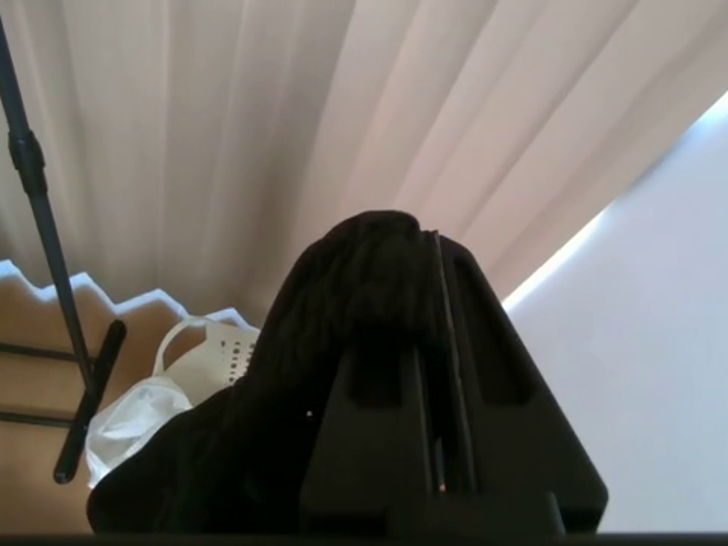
**Question:** Please tell me the depth of pixel (238, 178) as seen from the camera. Use cm. A rough figure will do. Format: JSON
**Answer:** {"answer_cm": 104}

**Question:** Give the 3D distance separating pixel (693, 49) and pixel (683, 422). Use cm. A rough figure will do. Format: JSON
**Answer:** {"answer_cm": 58}

**Question:** Depth estimate for pixel (693, 49), please. Use cm. A rough figure will do. Format: JSON
**Answer:** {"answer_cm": 73}

**Question:** Between pixel (587, 49) and pixel (229, 166), how far is it, in cm? A rough figure will do. Format: JSON
**Answer:** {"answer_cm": 68}

**Question:** Which one is closer up, pixel (587, 49) or pixel (355, 143)? Format: JSON
**Answer:** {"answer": "pixel (587, 49)"}

**Question:** How far off is pixel (119, 390) from whoever took this picture, in cm? A rough figure will do. Format: JSON
**Answer:** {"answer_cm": 129}

**Question:** Assess if pixel (683, 422) is at a larger distance from the camera than pixel (229, 166). Format: JSON
**Answer:** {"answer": false}

